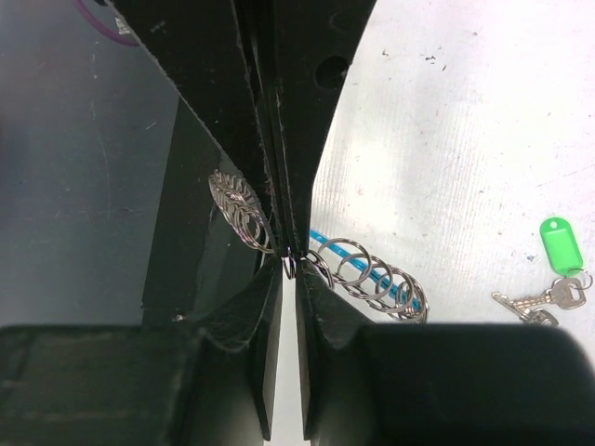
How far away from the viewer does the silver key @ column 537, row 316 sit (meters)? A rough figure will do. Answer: 0.30 m
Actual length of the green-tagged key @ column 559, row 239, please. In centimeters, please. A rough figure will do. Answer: 5 cm
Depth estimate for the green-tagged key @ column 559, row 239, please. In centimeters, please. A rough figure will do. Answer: 30 cm
